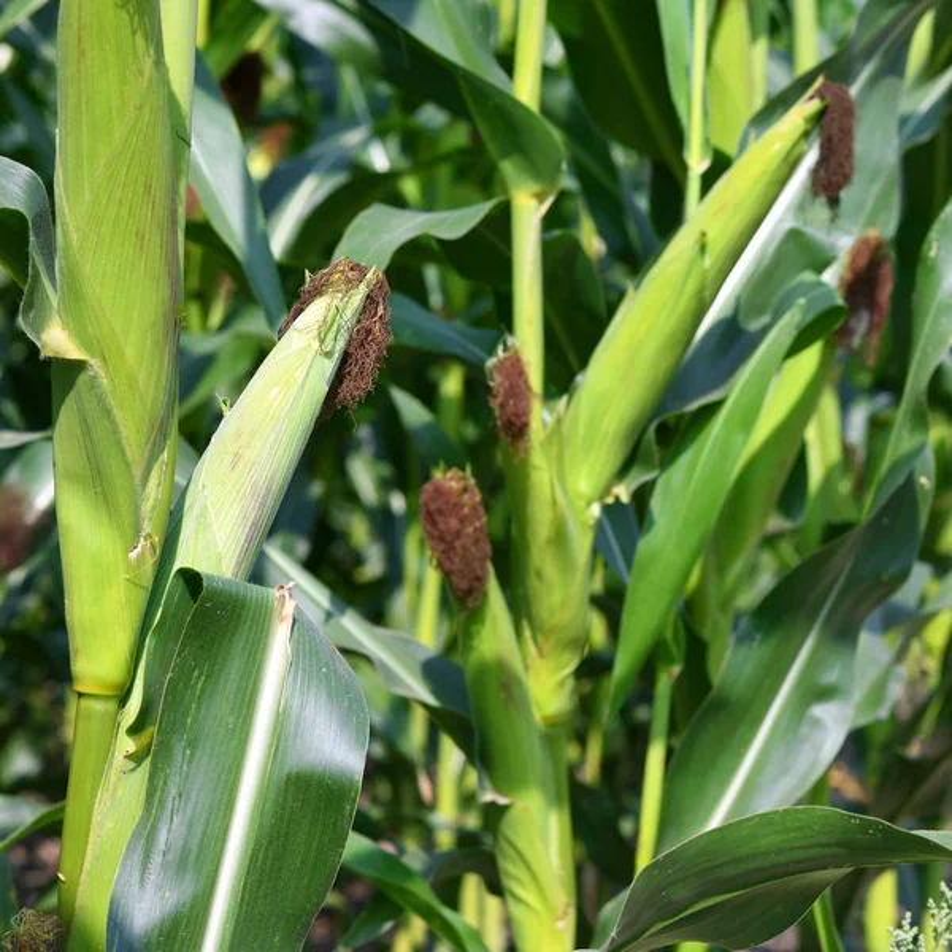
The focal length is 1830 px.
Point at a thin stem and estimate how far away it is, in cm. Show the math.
Position in the image: (83, 790)
Endpoints: (64, 924), (99, 695)
Apparent size = √((99 - 64)² + (924 - 695)²) = 232 px
Physical size ≈ 9.7 cm
Depth = focal length · physical size / apparent size = 1830 · 9.7 / 232 = 76.5 cm
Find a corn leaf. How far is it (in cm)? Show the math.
Position in the image: (697, 497)
Endpoints: (611, 710), (821, 284)
Apparent size = √((821 - 611)² + (710 - 284)²) = 475 px
Physical size ≈ 27.0 cm
Depth = focal length · physical size / apparent size = 1830 · 27.0 / 475 = 104.0 cm
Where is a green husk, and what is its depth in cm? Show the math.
Position in the image: (675, 308)
Endpoints: (570, 486), (805, 99)
Apparent size = √((805 - 570)² + (486 - 99)²) = 453 px
Physical size ≈ 24.9 cm
Depth = focal length · physical size / apparent size = 1830 · 24.9 / 453 = 100.6 cm
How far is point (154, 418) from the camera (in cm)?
75.8
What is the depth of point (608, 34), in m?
1.214
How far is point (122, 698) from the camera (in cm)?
77.3
